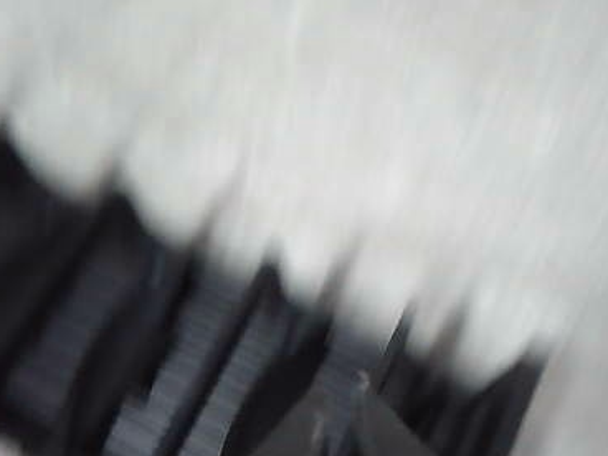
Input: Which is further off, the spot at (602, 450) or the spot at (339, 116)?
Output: spot at (339, 116)
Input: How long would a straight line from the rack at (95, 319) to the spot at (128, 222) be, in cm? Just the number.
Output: 6.1
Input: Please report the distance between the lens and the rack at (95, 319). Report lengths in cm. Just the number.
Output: 33.7
